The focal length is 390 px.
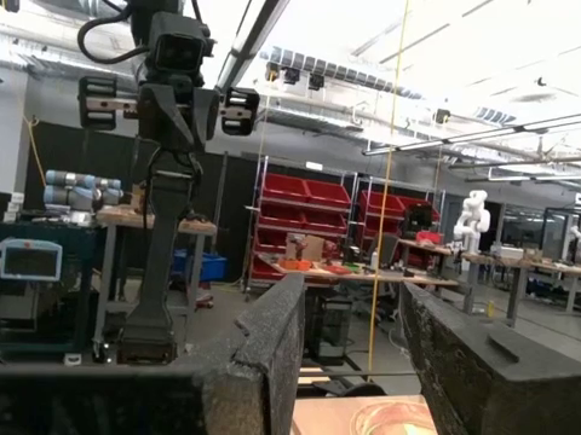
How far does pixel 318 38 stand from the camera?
3874 millimetres

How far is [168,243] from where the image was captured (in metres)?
0.66

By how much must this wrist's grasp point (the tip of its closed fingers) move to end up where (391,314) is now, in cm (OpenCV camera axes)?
(97.6, 93.2, 363.1)

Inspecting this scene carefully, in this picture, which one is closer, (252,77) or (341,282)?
(341,282)

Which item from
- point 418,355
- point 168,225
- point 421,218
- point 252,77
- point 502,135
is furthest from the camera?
point 502,135

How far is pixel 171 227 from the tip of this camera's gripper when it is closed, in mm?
595

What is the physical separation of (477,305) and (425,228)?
941 millimetres

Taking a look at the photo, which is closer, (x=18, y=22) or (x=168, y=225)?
(x=168, y=225)

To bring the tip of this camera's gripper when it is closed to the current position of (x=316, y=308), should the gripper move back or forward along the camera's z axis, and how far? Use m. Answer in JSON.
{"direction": "forward", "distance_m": 2.788}

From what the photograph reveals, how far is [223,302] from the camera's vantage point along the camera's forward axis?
3735 mm

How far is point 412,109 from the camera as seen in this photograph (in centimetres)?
480.8

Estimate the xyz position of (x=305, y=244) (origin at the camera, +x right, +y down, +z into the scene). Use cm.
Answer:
(13.1, 22.4, 321.2)

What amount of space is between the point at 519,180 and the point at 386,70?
8.366 ft

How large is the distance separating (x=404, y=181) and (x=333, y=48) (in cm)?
200.5

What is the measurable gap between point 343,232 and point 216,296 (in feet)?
4.65

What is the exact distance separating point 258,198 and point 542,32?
2.97 m

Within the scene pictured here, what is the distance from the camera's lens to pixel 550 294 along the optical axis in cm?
558.3

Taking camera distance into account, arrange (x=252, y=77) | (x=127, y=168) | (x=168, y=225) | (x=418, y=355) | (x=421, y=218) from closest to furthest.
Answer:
(x=418, y=355) < (x=168, y=225) < (x=127, y=168) < (x=421, y=218) < (x=252, y=77)

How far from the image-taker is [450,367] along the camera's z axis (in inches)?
2.78

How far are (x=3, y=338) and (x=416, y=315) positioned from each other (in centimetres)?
289.7

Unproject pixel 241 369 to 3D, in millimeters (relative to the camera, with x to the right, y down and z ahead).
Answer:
(-7, 22, 57)

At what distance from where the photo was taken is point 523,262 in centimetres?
344.5

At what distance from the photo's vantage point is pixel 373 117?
481.5cm

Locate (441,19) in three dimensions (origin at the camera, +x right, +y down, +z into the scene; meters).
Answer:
(1.349, -1.769, 3.382)

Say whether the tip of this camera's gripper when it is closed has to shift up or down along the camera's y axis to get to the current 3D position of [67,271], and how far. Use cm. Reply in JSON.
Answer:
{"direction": "down", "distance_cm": 30.3}

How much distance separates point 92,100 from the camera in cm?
38.4

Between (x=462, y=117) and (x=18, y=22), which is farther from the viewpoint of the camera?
(x=462, y=117)
